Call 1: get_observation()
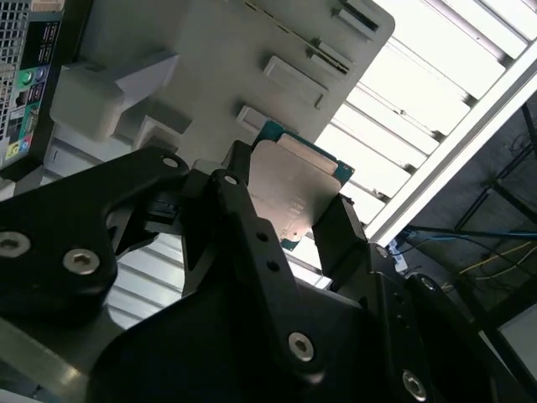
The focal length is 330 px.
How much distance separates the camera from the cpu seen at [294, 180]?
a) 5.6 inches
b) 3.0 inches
a
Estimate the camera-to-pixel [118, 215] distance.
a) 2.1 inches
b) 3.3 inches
b
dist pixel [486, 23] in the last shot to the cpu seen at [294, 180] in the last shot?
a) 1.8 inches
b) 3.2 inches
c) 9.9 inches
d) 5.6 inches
c
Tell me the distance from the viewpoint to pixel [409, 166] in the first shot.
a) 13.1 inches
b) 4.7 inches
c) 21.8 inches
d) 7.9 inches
a
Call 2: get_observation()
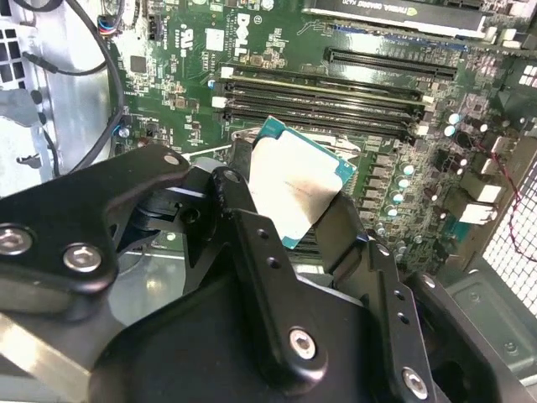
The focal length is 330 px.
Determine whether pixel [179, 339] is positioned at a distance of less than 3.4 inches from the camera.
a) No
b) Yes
b
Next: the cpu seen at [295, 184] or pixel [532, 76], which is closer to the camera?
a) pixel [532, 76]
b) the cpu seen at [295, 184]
b
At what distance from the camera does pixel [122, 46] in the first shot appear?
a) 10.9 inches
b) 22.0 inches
a
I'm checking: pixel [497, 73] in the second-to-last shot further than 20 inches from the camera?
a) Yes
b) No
b
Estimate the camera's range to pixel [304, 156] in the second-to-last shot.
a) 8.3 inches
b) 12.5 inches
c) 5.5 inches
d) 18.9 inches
c
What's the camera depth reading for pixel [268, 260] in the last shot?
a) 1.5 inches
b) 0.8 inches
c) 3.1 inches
c
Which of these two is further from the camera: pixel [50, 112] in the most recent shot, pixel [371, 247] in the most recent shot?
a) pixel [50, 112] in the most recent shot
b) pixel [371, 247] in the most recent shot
a
